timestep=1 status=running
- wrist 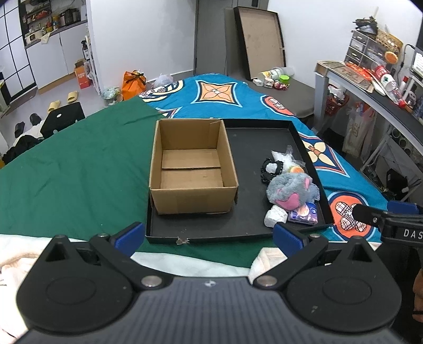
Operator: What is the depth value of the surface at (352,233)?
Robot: About 37.2 centimeters.
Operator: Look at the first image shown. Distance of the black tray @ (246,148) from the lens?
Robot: Roughly 51.8 centimeters.
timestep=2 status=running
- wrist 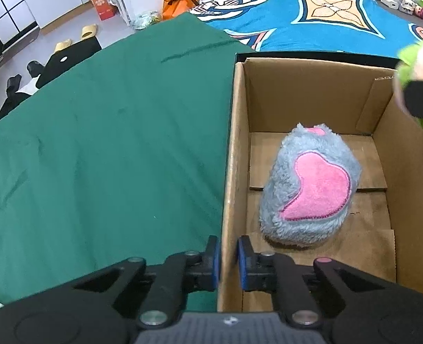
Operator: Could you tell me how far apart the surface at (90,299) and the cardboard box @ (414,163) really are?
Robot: approx 22.5 centimeters
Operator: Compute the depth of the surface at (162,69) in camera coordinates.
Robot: It's 38.8 centimeters away.
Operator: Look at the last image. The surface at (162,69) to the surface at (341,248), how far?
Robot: About 35.5 centimeters, straight-line.
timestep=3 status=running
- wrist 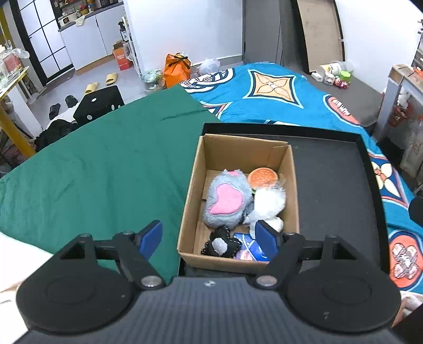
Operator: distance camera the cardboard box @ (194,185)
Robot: I'd estimate 28.0 centimeters.
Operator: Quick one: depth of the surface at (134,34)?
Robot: The surface at (134,34) sits about 108.9 centimeters away.
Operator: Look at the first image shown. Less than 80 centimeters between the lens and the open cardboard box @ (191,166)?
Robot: yep
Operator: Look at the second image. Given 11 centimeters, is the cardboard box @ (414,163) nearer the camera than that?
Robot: nope
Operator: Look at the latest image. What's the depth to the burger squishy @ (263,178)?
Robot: Looks like 33.2 centimeters.
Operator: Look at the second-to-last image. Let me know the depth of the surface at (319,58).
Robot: Maybe 29.5 centimeters.
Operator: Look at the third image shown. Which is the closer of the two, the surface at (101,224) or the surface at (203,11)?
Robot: the surface at (101,224)
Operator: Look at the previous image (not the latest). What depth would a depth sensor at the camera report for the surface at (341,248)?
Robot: The surface at (341,248) sits about 19.0 centimeters away.
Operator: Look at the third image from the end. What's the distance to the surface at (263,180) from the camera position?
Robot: About 45.0 centimeters.
